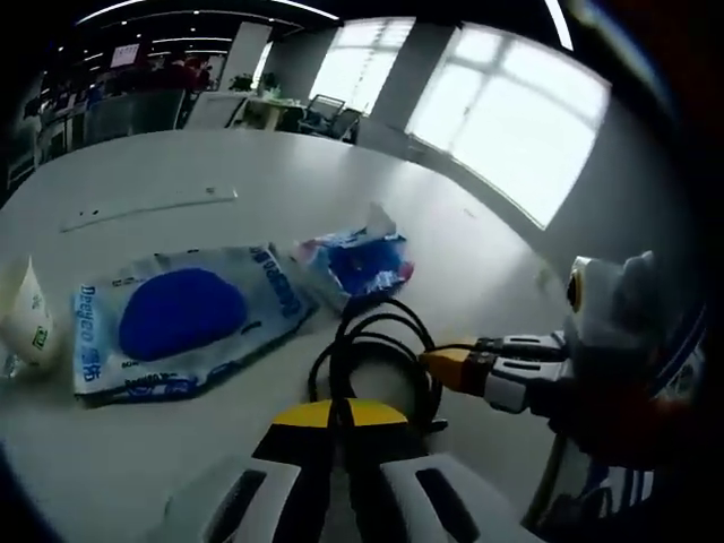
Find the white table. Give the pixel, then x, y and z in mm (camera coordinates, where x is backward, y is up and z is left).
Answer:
(171, 157), at (-340, 264, 387)

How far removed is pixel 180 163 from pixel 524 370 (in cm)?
57.7

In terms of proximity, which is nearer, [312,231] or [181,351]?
[181,351]

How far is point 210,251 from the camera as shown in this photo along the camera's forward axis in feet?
0.69

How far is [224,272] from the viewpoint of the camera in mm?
203

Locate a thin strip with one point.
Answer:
[147, 206]

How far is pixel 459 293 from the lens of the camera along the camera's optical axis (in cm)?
32.5

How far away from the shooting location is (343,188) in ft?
1.36

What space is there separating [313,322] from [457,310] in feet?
0.64

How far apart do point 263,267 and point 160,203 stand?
0.21 meters

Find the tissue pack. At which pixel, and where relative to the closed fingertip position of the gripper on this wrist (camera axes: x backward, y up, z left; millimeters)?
(356,258), offset (-132, 77, -5)

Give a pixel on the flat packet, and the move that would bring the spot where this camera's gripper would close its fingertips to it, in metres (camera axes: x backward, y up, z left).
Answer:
(181, 317), offset (-0.030, 0.023, 0.136)

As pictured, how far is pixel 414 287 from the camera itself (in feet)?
0.99

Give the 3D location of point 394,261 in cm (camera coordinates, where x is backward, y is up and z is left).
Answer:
(-28.1, 2.5, -4.7)

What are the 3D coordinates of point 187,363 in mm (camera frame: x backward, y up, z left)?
(-139, -60, 125)

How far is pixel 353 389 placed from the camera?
0.573ft

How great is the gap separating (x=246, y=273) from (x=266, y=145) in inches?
17.45

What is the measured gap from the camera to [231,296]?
0.19 meters

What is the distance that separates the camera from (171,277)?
171 millimetres

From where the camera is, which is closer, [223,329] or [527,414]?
[223,329]
